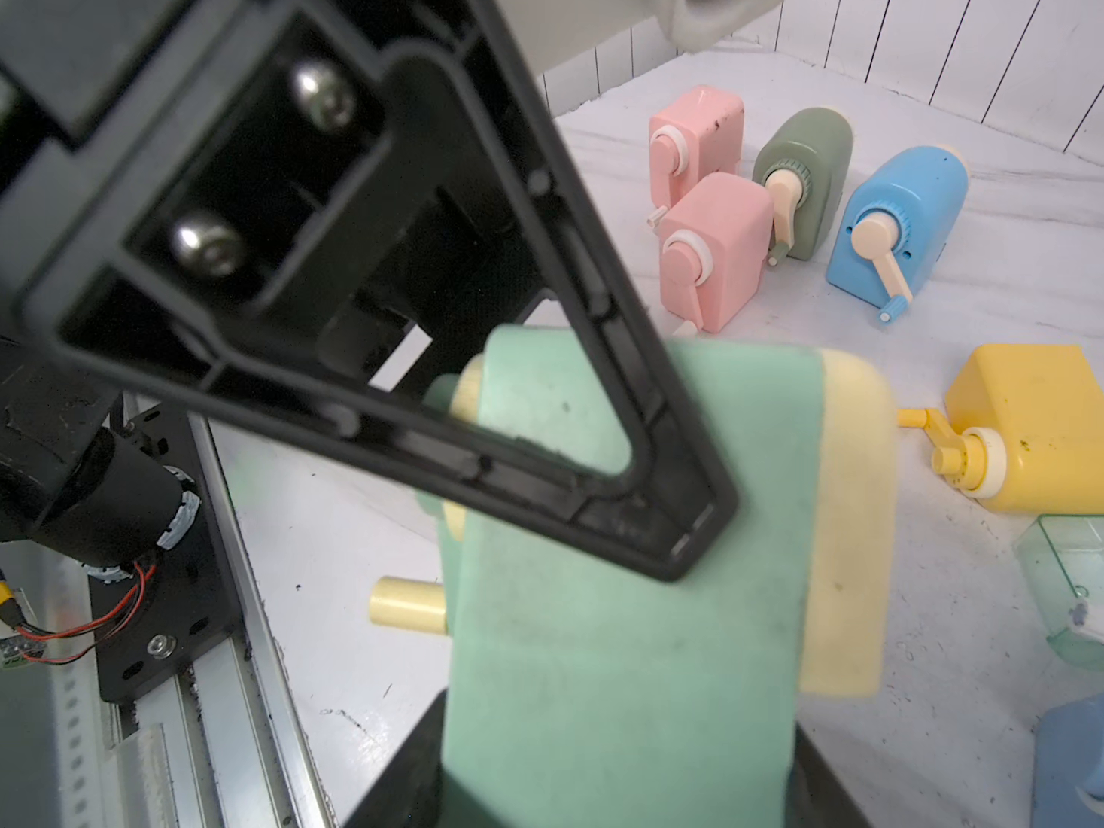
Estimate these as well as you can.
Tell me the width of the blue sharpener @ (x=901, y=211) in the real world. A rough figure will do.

~7 cm

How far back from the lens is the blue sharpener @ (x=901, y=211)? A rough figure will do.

~31 cm

